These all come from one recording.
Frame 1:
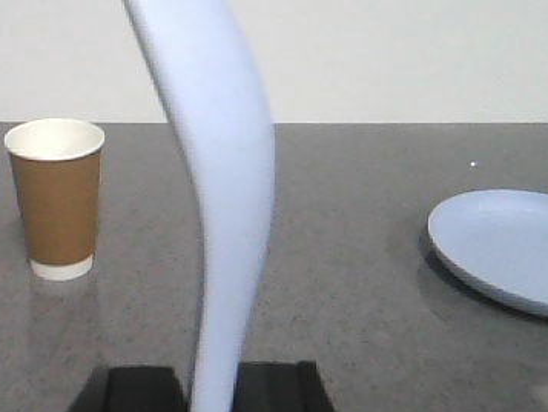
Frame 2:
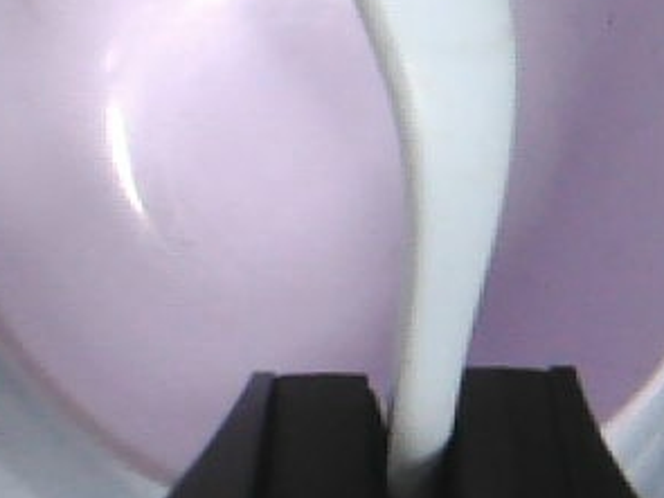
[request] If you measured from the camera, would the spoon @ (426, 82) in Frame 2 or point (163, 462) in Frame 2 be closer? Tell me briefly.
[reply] The spoon @ (426, 82) in Frame 2, by the look of it.
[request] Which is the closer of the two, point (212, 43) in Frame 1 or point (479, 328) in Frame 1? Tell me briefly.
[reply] Point (212, 43) in Frame 1.
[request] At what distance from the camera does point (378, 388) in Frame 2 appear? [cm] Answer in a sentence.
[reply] I'd estimate 20.5 cm.
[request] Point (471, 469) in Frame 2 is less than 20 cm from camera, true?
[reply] yep
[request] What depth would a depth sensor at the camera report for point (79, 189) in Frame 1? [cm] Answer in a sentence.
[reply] The camera is 64.9 cm from point (79, 189) in Frame 1.
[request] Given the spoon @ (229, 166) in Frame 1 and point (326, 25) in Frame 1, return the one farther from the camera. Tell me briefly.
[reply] Farther: point (326, 25) in Frame 1
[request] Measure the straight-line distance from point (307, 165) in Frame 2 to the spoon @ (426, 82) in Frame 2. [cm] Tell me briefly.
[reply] Somewhere around 13.1 cm.
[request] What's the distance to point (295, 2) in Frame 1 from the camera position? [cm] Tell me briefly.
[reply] 101.7 cm from the camera.
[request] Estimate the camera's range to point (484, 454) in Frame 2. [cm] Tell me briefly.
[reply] Looks like 9.8 cm.
